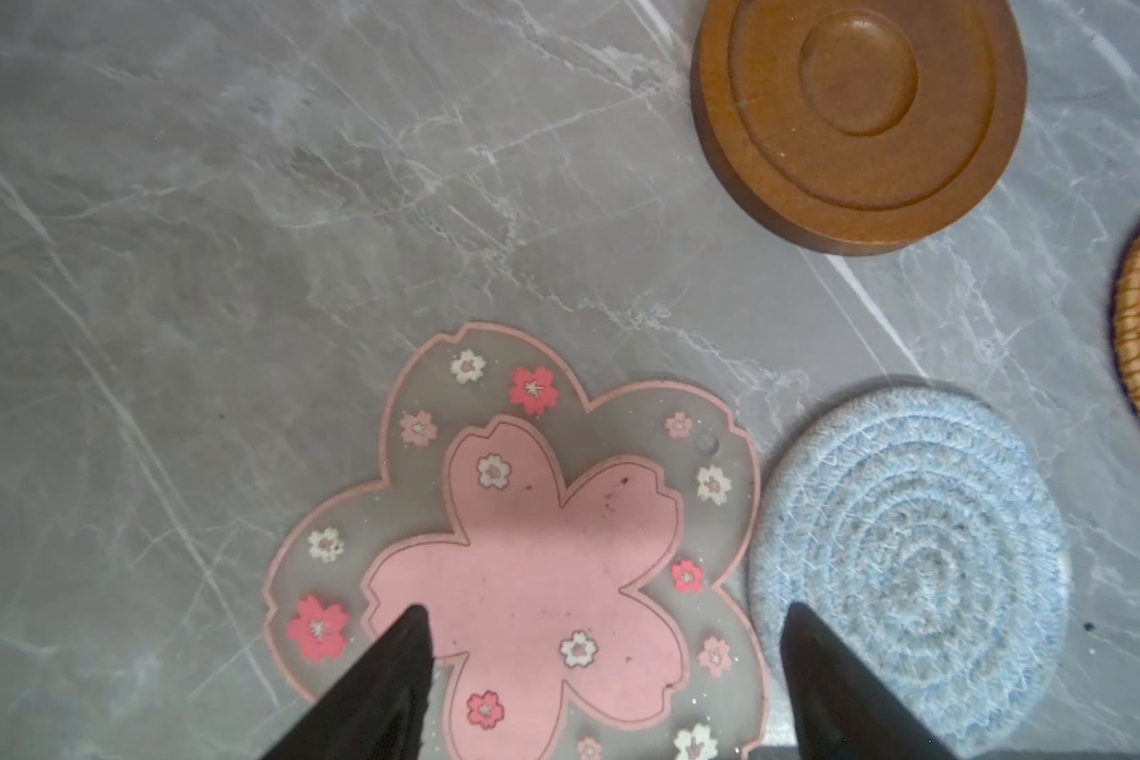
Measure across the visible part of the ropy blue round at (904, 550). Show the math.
Physical size ~ 10.5 cm
Edges: (764, 491), (1067, 619)
Size in pixels = sqrt((1067 - 764)**2 + (619 - 491)**2) = 329 px
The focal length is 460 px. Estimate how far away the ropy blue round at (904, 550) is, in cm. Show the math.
Depth = focal length * physical size / size in pixels = 460 * 10.5 / 329 = 14.7 cm
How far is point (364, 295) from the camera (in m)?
0.145
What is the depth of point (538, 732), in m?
0.140
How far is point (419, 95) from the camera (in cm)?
14.9
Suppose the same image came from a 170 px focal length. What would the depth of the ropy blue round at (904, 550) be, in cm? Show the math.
Depth = focal length * physical size / size in pixels = 170 * 10.5 / 329 = 5.4 cm
